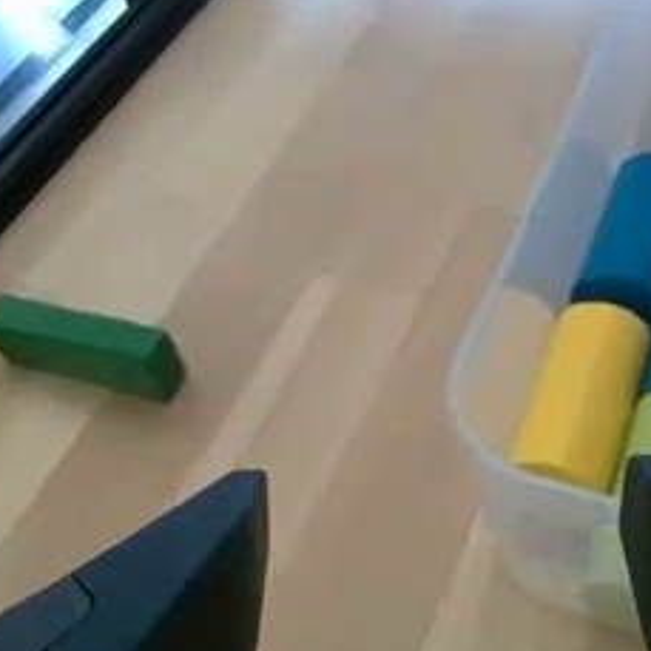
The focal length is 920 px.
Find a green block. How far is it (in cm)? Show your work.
Location: (83, 348)
Edge pixels: (75, 379), (91, 313)
Apparent size = sqrt((91 - 75)**2 + (379 - 313)**2) = 68 px
Real size ~ 2.6 cm
Depth = focal length * real size / apparent size = 920 * 2.6 / 68 = 35.2 cm
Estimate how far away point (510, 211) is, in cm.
36.3
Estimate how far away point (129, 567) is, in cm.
7.4
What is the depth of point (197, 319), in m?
0.354
